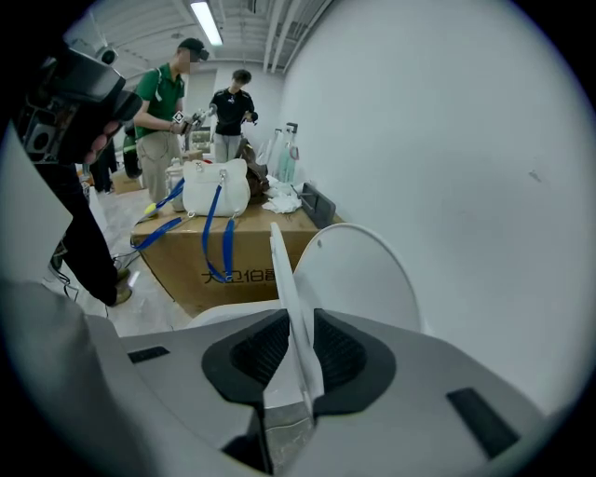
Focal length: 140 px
Quick one: pixel (225,143) or pixel (250,205), which is farther out from the camera?
pixel (225,143)
Along the viewing direction, how far away is pixel (229,195)? Round it.
44 cm
Check which of pixel (209,307) and the lid at (358,279) is farther from the camera.
pixel (209,307)
At what distance from the camera does pixel (307,124) appear? Round it.
103 cm
Quick one: depth of pixel (318,323)? Round it.
10 cm
the depth at pixel (372,190)? Round it.
45 cm
In three-dimensional space, how far apart are the lid at (358,279) and pixel (209,307)? Round it.
80 cm
